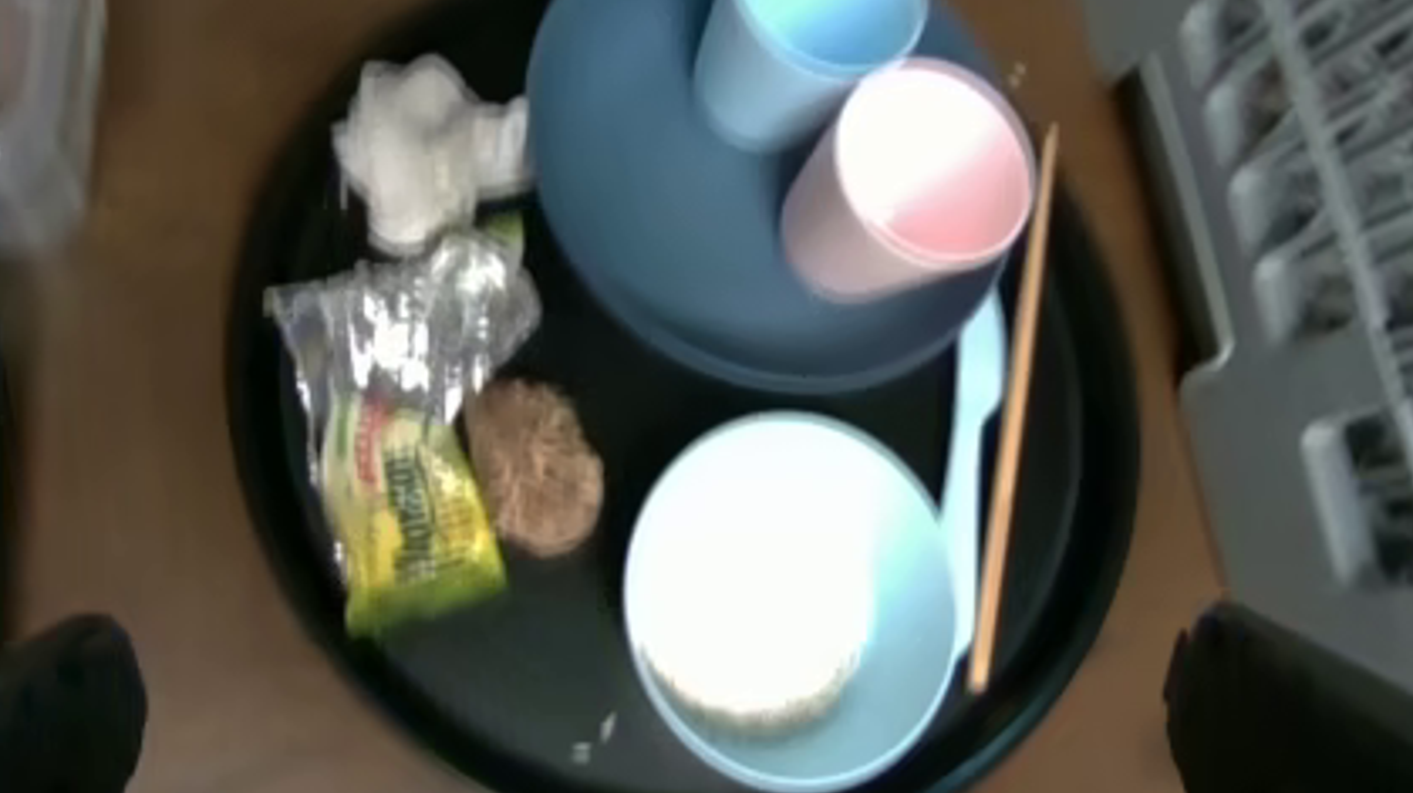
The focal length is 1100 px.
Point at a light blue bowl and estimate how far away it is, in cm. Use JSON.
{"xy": [790, 474], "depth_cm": 40.0}
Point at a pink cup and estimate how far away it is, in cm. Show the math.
Position in the image: (908, 197)
Edge pixels: (783, 213), (1028, 135)
Size in pixels = √((1028 - 783)² + (213 - 135)²) = 257 px
Real size ≈ 9.4 cm
Distance from the camera = focal length · real size / size in pixels = 1100 · 9.4 / 257 = 40.2 cm
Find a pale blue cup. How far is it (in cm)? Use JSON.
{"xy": [821, 11], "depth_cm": 43.7}
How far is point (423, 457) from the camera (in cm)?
38.2
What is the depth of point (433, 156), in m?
0.40
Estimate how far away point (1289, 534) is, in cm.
43.2
